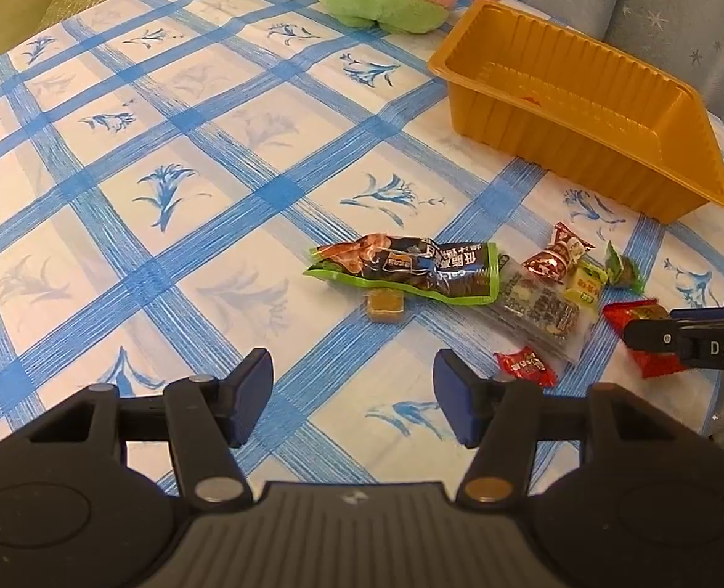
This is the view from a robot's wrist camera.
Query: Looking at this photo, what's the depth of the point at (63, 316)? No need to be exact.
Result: approximately 25 centimeters
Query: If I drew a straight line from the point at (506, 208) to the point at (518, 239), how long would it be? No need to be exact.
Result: approximately 3 centimeters
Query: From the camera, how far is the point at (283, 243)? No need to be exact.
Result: approximately 30 centimeters
